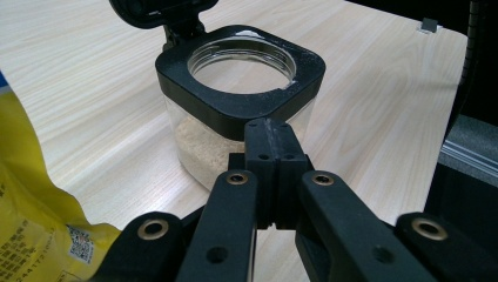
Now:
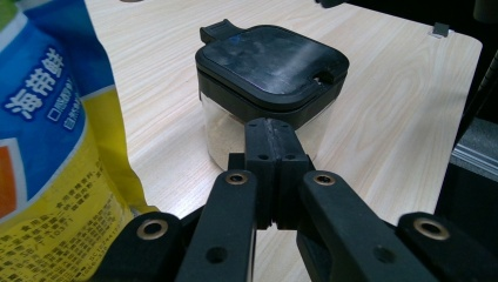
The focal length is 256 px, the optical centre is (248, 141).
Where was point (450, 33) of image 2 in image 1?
[438, 29]
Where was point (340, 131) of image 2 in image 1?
[322, 131]
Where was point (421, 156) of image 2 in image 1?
[407, 159]
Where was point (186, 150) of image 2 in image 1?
[155, 155]
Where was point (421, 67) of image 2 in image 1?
[408, 64]
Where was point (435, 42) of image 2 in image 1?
[423, 38]
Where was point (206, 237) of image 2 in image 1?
on the gripper
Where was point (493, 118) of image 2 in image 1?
[480, 114]
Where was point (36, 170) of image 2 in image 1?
out of view
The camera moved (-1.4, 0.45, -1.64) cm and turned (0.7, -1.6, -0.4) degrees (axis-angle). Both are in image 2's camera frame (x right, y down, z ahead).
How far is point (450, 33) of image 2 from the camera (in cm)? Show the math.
Match in image 1: (438, 29)
Lens distortion: small
Without the rotation = (438, 29) rotated by (-0.7, 1.6, 0.4) degrees = (449, 32)
Parallax in x = 449 - 450 = -1 px, too small to triangulate
Depth ~ 39.6 cm
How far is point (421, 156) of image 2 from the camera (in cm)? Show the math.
Match in image 1: (407, 159)
Lens distortion: small
Without the rotation = (407, 159) rotated by (-0.7, 1.6, 0.4) degrees = (417, 164)
Parallax in y = 164 - 156 = 8 px, too small to triangulate
Depth ~ 21.8 cm
